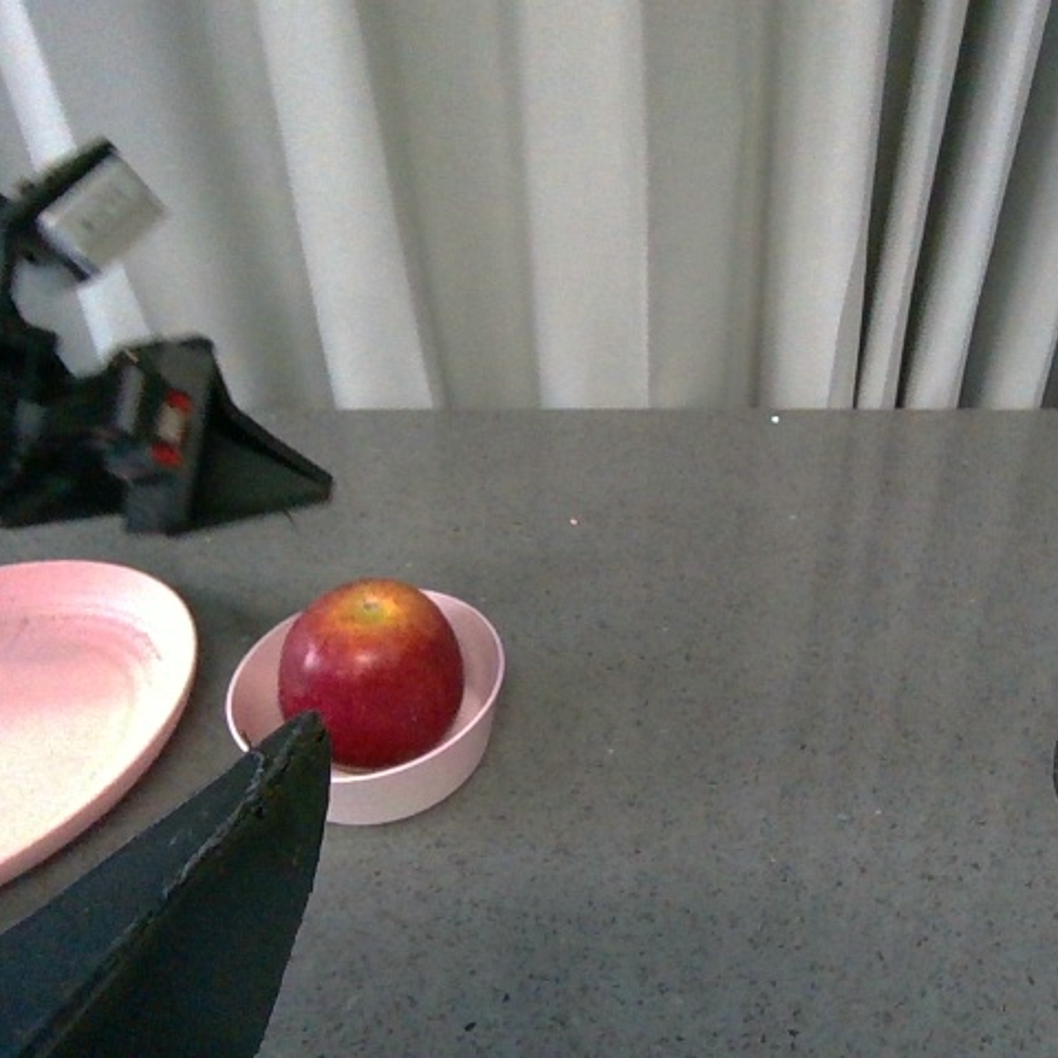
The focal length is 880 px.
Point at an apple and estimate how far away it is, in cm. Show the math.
Position in the image: (371, 660)
Edges: (370, 580), (370, 768)
Size in the image = 768 - 580 = 188 px
True size ≈ 7.8 cm
Depth = focal length * true size / size in the image = 880 * 7.8 / 188 = 36.5 cm
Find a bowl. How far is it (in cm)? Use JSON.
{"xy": [386, 794], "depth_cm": 35.3}
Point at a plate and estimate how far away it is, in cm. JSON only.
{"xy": [54, 666], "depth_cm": 44.8}
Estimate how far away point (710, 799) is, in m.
0.383
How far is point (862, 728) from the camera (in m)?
0.418
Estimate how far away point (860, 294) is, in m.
0.641
